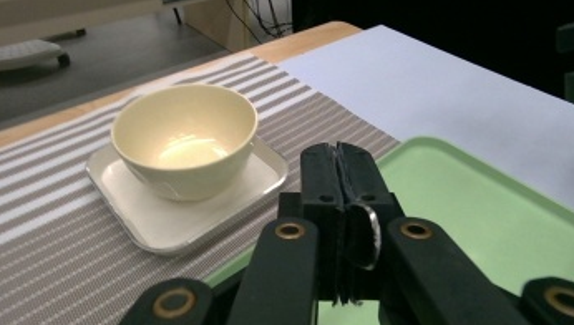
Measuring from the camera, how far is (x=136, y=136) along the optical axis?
325 mm

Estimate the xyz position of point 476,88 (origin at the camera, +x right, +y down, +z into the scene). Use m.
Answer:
(0.270, -0.105, 0.499)

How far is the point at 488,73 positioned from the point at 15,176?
613 mm

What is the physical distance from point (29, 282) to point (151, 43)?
1.795 m

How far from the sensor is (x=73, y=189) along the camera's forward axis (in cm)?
33.7

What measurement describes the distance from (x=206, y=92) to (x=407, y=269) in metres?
0.318

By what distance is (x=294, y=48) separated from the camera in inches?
23.88

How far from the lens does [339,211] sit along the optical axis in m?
0.079

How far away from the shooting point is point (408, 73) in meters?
0.523

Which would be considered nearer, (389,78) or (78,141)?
(78,141)

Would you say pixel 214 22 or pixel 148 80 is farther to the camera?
pixel 214 22

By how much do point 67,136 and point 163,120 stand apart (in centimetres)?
12.8

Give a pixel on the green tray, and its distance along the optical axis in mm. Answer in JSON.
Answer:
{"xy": [475, 203], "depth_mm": 339}

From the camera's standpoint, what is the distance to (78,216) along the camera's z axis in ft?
1.035

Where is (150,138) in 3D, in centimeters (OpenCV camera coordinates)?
(-12.8, -2.3, 33.9)

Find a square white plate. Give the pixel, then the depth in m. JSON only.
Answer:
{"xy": [160, 223], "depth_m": 0.312}

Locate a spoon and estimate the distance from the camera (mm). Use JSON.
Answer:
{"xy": [369, 234], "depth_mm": 77}

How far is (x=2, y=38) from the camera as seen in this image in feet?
3.789

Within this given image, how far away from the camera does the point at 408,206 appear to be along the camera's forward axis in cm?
33.4

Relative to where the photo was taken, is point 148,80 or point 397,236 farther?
point 148,80

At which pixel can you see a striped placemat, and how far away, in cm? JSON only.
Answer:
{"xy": [25, 227], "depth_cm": 30.5}

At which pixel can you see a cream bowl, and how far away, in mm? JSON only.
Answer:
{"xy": [184, 141], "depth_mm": 362}
